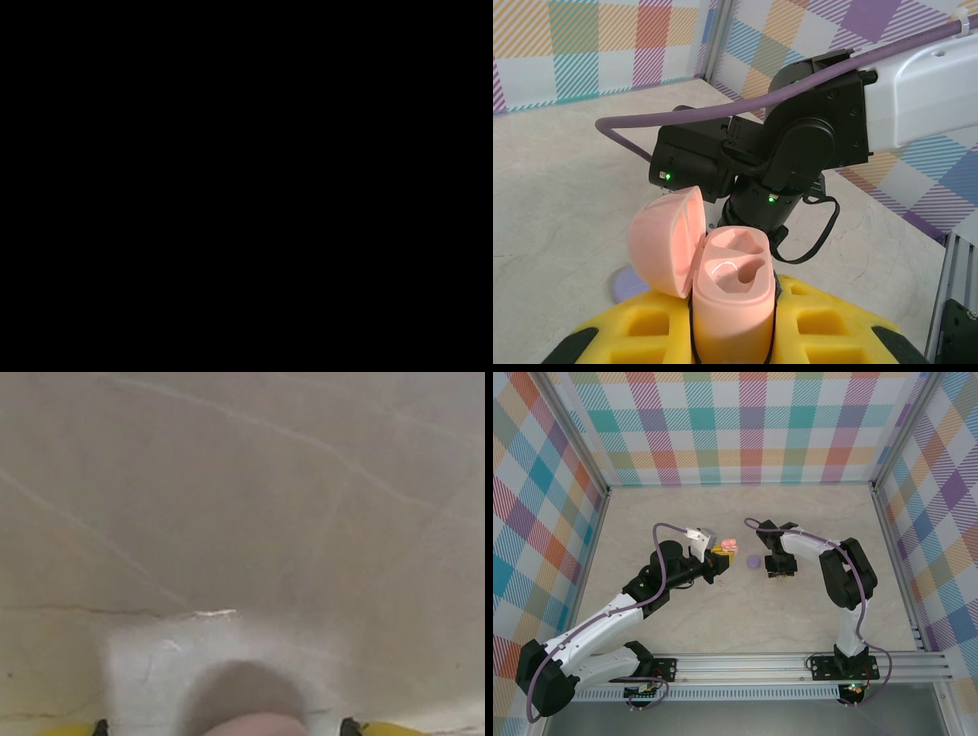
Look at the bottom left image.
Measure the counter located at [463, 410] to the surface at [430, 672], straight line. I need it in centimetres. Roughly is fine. About 4 cm apart.
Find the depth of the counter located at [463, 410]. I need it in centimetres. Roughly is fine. Estimated at 8 cm.
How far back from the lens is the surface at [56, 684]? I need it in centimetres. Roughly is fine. It's about 9 cm away.
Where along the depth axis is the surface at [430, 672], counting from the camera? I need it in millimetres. I'd estimate 100 mm.
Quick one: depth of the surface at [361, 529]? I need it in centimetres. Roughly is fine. Its depth is about 9 cm.
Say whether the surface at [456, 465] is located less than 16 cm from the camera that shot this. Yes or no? Yes
